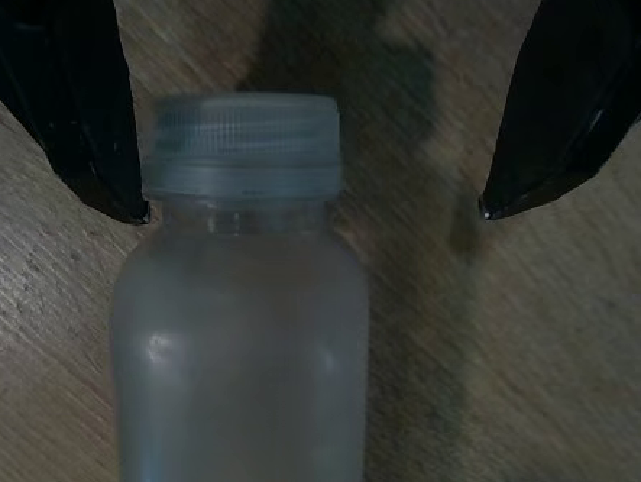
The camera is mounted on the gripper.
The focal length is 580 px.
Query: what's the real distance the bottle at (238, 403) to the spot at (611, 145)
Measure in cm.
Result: Around 7.0 cm.
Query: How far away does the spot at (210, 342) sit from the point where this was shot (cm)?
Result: Around 9.8 cm.
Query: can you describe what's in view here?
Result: a cloudy, translucent plastic bottle with a ridged screw cap is seen against a brownish, wood-grained surface. two dark gripper fingers reach in from the top corners, spread apart. the lighting is pretty dim and there are soft shadows on the surface.
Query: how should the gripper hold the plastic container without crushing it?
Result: gently, with light even pressure
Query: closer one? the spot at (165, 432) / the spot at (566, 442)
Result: The spot at (165, 432).
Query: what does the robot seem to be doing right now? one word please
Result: grasping
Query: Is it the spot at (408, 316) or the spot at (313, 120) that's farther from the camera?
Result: The spot at (408, 316).
